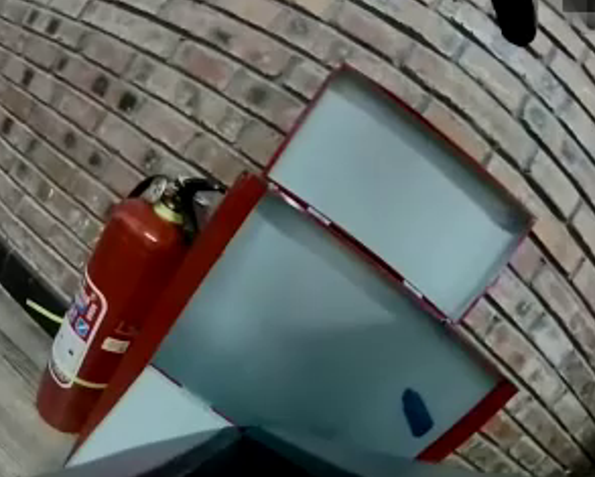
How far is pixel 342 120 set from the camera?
434mm

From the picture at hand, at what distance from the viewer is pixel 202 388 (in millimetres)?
456

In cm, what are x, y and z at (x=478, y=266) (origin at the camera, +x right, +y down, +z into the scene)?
(27.7, 3.7, 45.1)

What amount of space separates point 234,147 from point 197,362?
350 mm

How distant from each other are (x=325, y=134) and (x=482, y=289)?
327mm

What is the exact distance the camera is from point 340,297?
437 mm

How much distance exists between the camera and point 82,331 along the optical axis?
325 millimetres

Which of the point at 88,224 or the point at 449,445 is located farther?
the point at 88,224

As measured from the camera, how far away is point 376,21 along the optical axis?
430 mm

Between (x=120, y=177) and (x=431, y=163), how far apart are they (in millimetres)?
493

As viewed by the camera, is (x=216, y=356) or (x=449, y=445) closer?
(x=449, y=445)

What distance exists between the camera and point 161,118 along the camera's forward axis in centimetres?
45.8

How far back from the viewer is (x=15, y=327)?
451 mm

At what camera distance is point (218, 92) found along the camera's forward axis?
17.74 inches

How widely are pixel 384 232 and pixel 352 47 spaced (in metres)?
0.28

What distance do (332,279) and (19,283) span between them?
2.169 ft

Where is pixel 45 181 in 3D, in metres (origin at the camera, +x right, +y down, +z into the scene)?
(-0.489, -0.131, 0.481)

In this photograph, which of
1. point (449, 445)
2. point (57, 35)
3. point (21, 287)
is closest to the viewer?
point (449, 445)

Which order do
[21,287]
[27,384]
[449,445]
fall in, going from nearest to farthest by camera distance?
[449,445] → [27,384] → [21,287]

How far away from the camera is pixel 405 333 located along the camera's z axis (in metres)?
0.44

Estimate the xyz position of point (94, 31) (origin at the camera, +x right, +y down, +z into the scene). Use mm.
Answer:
(-353, -406, 445)

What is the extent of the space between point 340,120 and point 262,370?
39.1 cm
